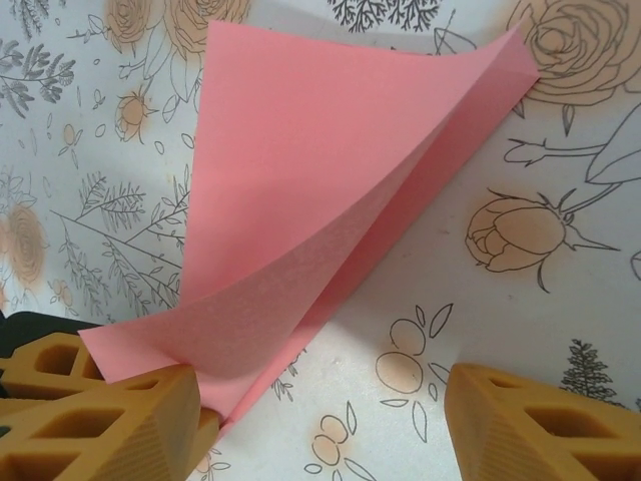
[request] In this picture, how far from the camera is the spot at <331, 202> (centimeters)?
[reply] 10.2 cm.
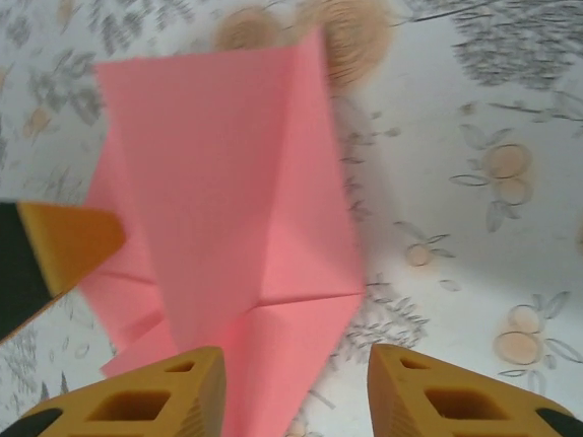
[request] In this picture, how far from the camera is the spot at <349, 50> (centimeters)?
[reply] 15.2 cm.
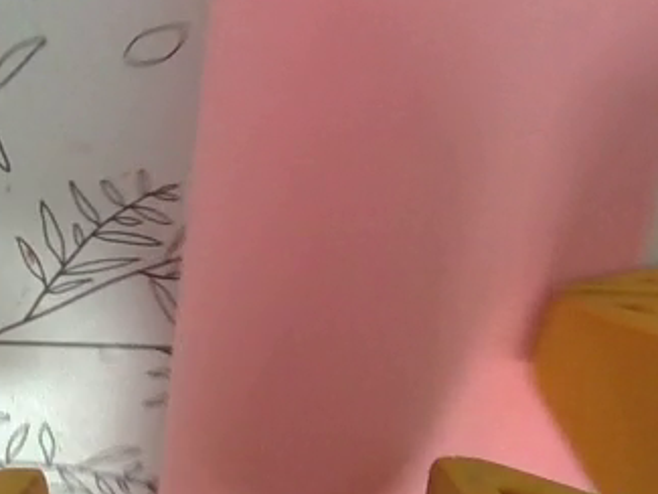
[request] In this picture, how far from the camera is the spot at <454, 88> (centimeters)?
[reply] 11.8 cm.
